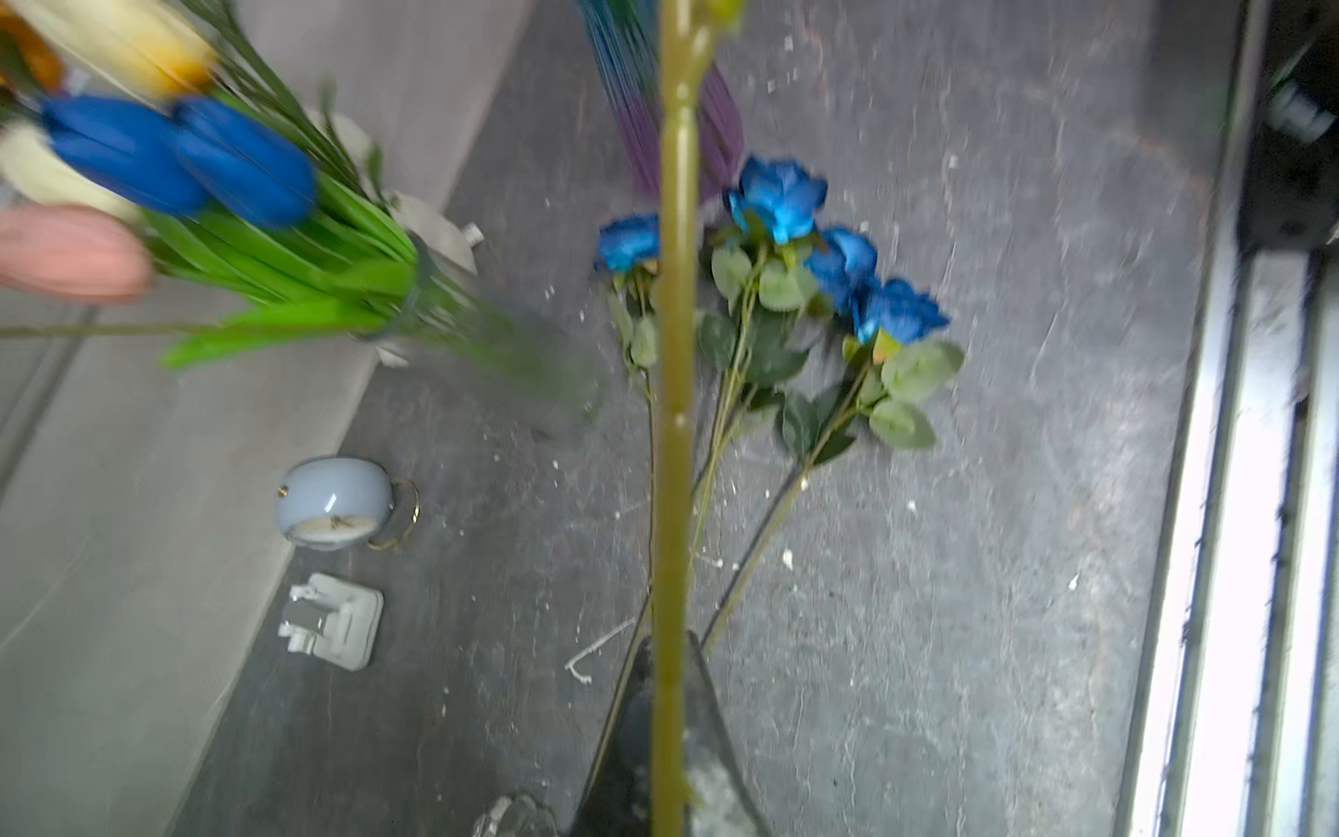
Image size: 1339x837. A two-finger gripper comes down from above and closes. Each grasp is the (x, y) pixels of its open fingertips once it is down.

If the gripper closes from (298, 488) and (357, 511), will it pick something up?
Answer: Yes

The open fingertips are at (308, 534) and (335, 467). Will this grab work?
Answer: No

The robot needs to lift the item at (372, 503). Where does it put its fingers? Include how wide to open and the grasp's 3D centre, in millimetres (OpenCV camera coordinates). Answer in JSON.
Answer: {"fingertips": [[300, 552], [342, 450]], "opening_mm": 88, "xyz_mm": [-312, 85, 421]}

